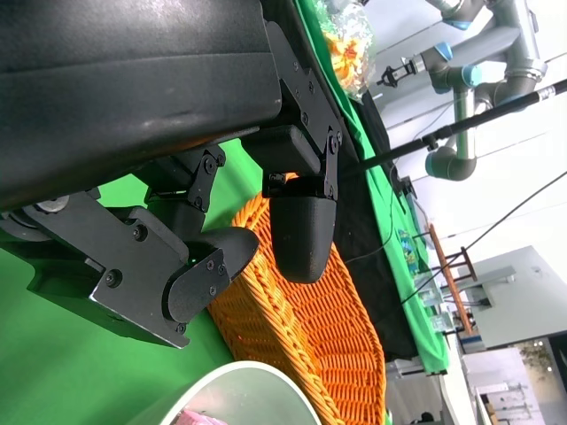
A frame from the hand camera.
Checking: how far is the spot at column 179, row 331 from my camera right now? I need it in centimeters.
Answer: About 9.8 centimeters from the camera.
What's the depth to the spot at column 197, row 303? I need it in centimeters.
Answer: It's 10.3 centimeters away.
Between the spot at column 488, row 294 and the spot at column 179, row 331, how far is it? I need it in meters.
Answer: My estimate is 1.607 meters.
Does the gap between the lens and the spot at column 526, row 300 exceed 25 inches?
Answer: Yes
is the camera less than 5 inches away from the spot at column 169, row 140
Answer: Yes
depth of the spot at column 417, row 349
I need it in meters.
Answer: Approximately 1.010 meters.
